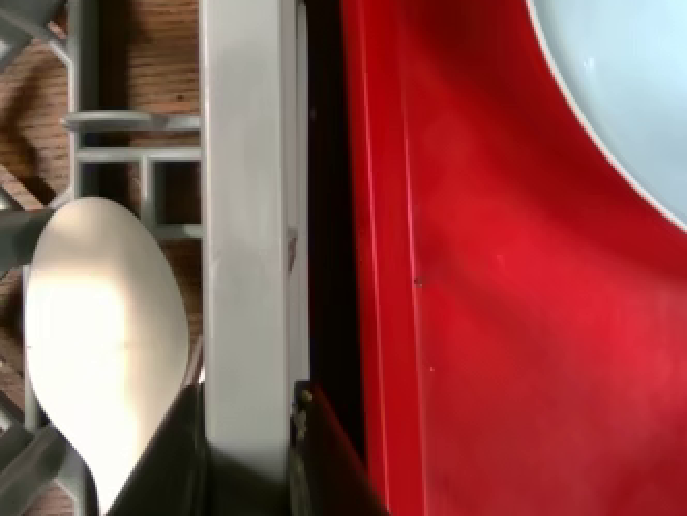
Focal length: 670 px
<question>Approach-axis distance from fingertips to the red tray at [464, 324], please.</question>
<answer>6.4 cm more.</answer>
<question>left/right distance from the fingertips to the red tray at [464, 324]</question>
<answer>I'd say 5.2 cm right.</answer>
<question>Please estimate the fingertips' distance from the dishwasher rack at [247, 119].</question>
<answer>I'd put it at 4.6 cm.</answer>
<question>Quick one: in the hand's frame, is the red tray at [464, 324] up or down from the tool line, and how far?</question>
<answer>You'd move 3.3 cm down.</answer>
